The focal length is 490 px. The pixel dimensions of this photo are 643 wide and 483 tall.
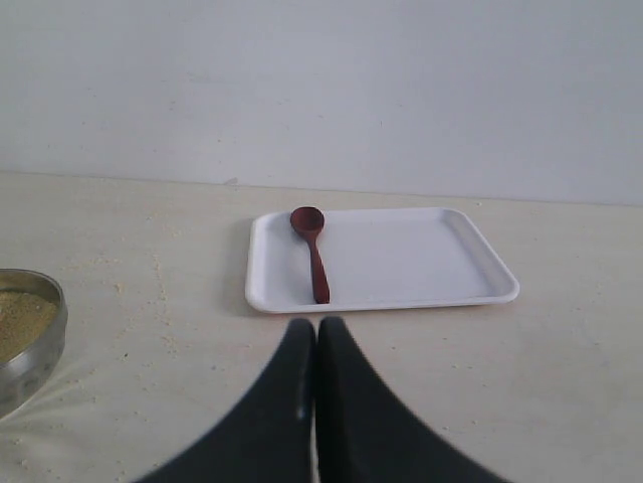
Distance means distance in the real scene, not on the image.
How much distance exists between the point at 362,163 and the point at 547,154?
236 millimetres

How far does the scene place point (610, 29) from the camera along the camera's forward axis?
55.8cm

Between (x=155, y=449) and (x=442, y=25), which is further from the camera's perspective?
(x=442, y=25)

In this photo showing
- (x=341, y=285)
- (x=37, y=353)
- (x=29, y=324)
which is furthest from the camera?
(x=341, y=285)

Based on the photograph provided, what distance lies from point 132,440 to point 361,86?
466 millimetres

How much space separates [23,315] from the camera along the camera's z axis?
39.1 centimetres

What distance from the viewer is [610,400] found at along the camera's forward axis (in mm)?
371

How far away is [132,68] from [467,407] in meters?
0.569

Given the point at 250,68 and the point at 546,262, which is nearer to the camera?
the point at 546,262

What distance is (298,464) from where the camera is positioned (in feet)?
0.207

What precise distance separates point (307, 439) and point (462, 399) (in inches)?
13.17

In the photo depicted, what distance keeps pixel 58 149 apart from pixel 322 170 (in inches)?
15.28

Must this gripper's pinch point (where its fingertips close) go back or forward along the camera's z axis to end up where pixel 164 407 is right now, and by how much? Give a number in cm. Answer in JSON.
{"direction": "forward", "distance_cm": 24.4}

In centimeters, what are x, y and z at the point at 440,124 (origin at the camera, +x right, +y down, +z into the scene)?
(15.5, -12.4, 63.8)

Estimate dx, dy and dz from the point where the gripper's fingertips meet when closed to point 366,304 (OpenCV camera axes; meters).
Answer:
(0.043, 0.045, 0.335)

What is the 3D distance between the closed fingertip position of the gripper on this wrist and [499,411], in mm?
294

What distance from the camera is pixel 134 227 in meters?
0.603

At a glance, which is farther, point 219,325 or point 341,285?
point 341,285

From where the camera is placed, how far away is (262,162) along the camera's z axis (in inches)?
27.44

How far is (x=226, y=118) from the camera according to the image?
67.3cm

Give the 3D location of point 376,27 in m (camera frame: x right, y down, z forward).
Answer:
(0.067, -0.229, 0.591)

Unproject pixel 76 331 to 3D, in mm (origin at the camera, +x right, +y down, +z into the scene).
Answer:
(-212, 97, 436)

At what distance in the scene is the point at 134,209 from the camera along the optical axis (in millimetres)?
647

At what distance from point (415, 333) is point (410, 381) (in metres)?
0.057

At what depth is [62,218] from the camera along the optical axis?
62.3cm

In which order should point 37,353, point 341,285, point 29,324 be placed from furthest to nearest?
point 341,285 → point 29,324 → point 37,353

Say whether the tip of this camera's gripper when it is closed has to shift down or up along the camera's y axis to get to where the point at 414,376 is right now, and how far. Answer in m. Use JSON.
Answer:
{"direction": "down", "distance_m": 0.090}
